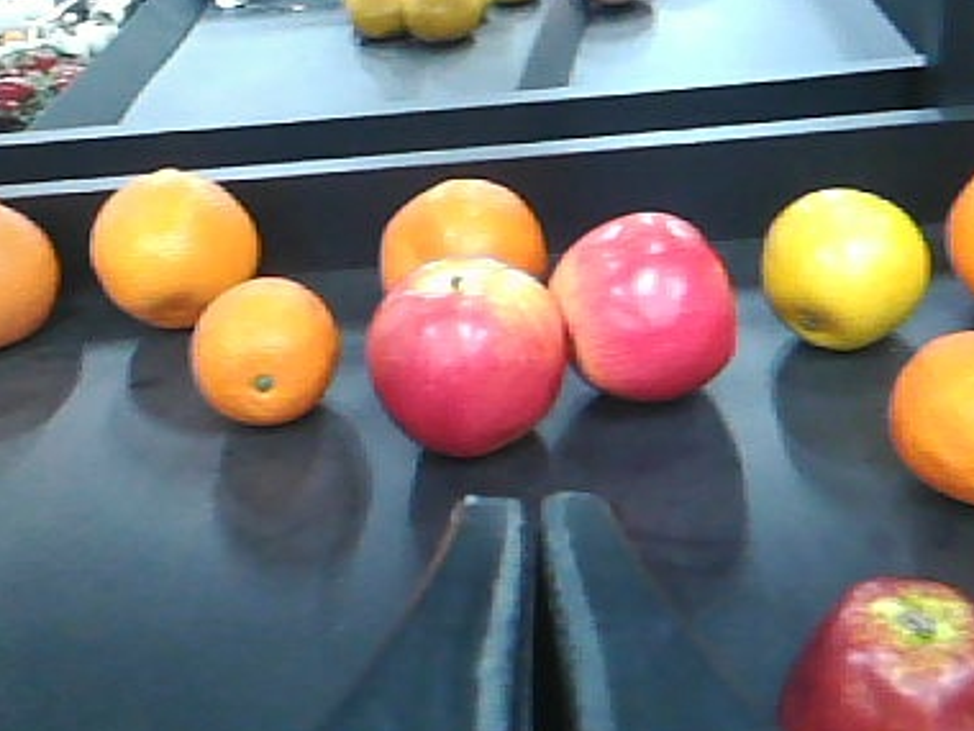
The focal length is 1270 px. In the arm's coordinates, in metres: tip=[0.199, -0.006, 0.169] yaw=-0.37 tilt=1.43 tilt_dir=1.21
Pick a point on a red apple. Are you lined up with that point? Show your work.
Red apple: at (906, 688)
Going straight down, the gripper lands: below the image
Error right in the image ≈ 0.099 m
Error up in the image ≈ 0.165 m
Image right, in the arm's axes = (cos(yaw), sin(yaw)) = (cos(-0.37), sin(-0.37)) = (0.932, -0.362)
Image up, in the arm's axes = (-sin(yaw), cos(yaw)) = (0.362, 0.932)
Move = error right · image right + error up · image up = 0.099 · (0.932, -0.362) + 0.165 · (0.362, 0.932) = (0.152, 0.118) m
Goal = tip + move = (0.199, -0.006) + (0.152, 0.118) = (0.351, 0.112) m
Distance to move = √(0.152² + 0.118²) = 0.192 m
Lined up (within 0.02 m)? 0.192 ≥ 0.02, so no
